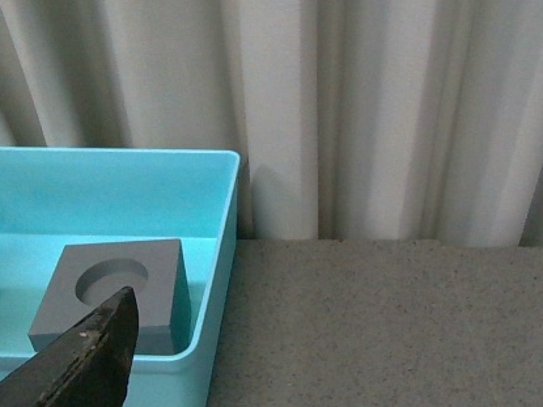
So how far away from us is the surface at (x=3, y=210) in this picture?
Approx. 0.552 meters.

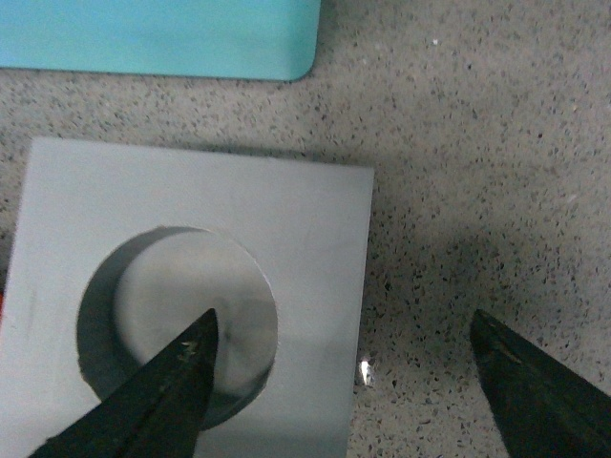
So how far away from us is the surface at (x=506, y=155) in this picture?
Approx. 0.175 meters.

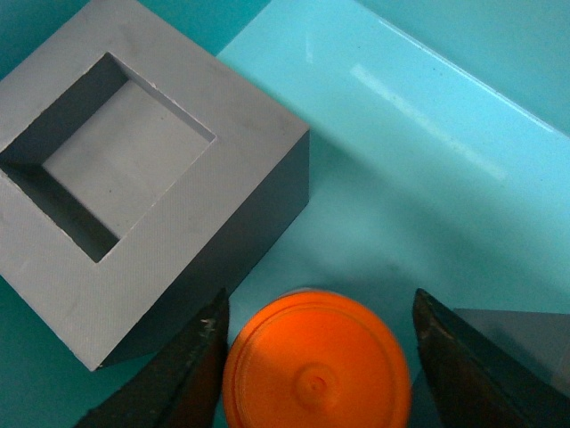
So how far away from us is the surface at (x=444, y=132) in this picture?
Approx. 0.190 meters.

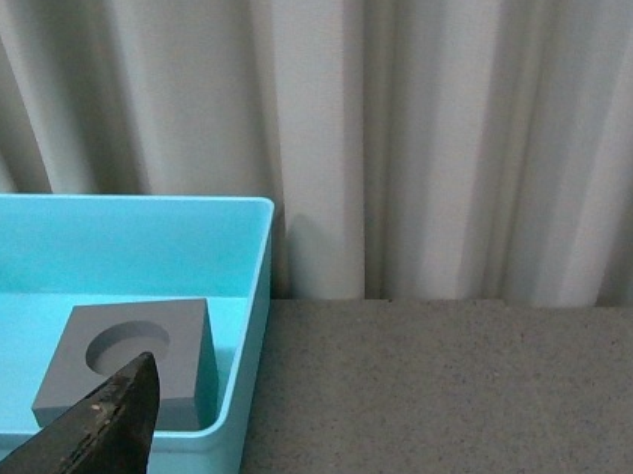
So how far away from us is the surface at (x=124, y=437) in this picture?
Approx. 0.087 meters.

